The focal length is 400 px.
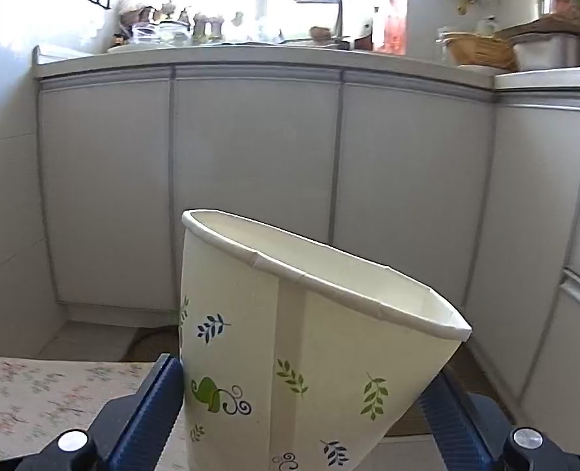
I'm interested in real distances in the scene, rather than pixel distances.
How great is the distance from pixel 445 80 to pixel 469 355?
2.446ft

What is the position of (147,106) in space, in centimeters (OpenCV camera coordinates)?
(-34.3, -31.5, 89.8)

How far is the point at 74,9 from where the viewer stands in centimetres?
96.7

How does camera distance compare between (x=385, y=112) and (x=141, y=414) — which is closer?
(x=141, y=414)

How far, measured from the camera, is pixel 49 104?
88.8 cm

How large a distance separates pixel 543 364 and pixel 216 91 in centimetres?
91.8

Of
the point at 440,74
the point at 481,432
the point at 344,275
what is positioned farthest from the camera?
the point at 440,74

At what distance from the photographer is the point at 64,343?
1006 mm

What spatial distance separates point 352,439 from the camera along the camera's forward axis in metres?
0.09

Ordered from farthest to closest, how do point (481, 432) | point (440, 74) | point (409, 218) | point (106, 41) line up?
point (106, 41) → point (409, 218) → point (440, 74) → point (481, 432)

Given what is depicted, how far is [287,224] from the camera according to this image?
3.233ft

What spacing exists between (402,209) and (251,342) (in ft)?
3.05

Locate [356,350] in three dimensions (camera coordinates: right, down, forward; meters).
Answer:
(0.014, 0.025, 0.084)

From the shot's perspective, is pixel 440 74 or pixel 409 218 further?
pixel 409 218

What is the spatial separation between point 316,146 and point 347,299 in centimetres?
87.7

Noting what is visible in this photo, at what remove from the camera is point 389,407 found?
0.289 feet

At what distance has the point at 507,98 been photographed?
2.710ft

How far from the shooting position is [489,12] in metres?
1.26

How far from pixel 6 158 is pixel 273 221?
2.283ft

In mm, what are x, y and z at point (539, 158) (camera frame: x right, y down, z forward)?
(510, -165, 705)

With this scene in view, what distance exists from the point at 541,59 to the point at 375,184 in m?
0.50

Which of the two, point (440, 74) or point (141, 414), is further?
point (440, 74)

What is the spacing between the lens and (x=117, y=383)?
0.49 metres
